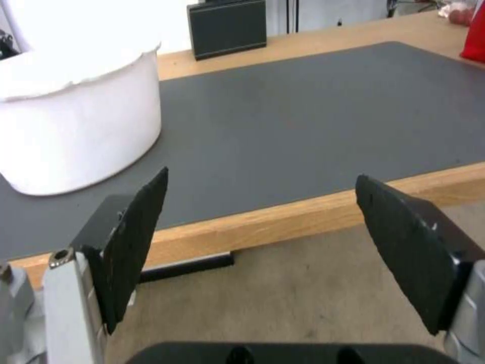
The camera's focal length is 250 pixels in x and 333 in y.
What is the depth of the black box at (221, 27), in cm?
66.1
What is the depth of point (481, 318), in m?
0.07
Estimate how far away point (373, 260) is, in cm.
111.5
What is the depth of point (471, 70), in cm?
40.5
